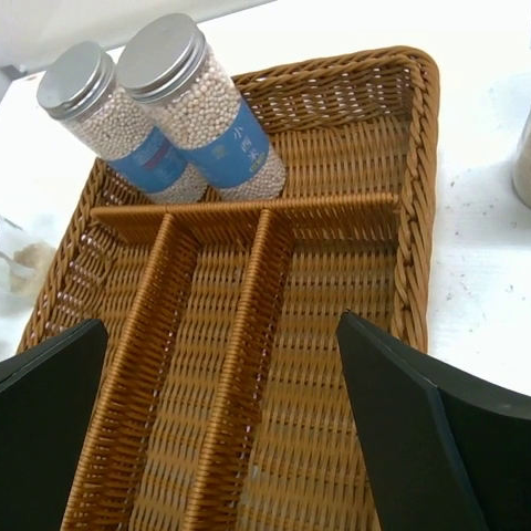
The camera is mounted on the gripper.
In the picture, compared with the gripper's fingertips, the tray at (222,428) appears lower.
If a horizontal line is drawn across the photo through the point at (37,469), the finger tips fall above it.
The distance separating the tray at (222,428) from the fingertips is 12.3 centimetres.
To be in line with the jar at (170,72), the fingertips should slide 3.0 centimetres to the left.
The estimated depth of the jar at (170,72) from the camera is 24.3 centimetres.
